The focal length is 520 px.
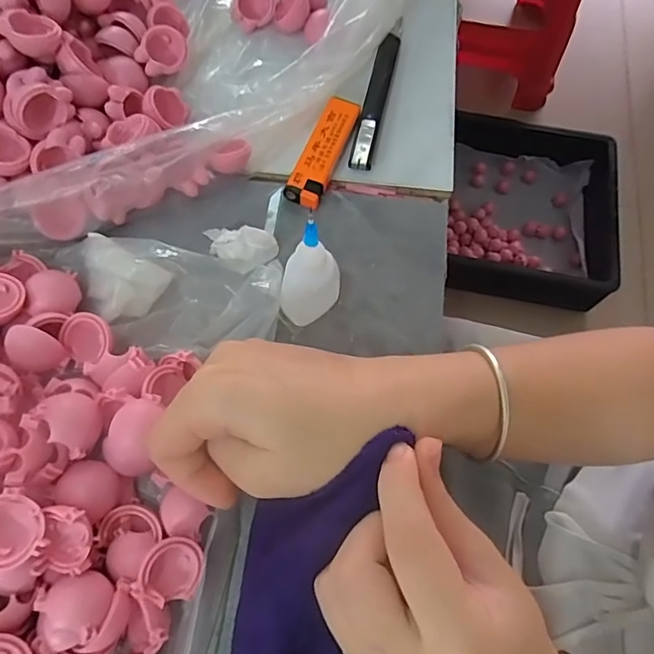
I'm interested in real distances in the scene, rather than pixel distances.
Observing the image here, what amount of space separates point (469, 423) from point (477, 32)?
4.018 ft

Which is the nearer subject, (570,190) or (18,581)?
(18,581)

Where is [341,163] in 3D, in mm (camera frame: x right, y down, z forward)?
(9, -108, 342)

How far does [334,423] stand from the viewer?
206 mm

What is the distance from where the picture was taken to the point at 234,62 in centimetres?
37.0

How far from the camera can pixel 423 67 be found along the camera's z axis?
37.7 cm

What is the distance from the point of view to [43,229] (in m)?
0.303

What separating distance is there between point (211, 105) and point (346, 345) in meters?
0.190

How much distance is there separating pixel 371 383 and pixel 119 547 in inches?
5.69

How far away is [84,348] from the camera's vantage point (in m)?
0.278

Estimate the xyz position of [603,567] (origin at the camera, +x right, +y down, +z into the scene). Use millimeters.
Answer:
(190, 165, 357)

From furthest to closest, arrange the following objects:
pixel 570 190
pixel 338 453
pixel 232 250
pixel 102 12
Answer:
1. pixel 570 190
2. pixel 102 12
3. pixel 232 250
4. pixel 338 453

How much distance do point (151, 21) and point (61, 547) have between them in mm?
329

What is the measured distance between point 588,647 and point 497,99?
1315 mm

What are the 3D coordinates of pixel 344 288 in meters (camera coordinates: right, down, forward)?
(0.010, -0.023, 0.313)

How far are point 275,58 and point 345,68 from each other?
0.060 meters

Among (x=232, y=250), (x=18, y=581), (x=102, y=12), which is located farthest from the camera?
(x=102, y=12)

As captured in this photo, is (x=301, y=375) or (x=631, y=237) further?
(x=631, y=237)

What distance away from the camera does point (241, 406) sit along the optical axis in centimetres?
20.1

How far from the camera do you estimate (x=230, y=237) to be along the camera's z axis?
0.980 feet

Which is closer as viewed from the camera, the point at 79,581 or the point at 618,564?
the point at 79,581

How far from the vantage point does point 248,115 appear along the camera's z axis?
316 millimetres

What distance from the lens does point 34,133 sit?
0.992 feet
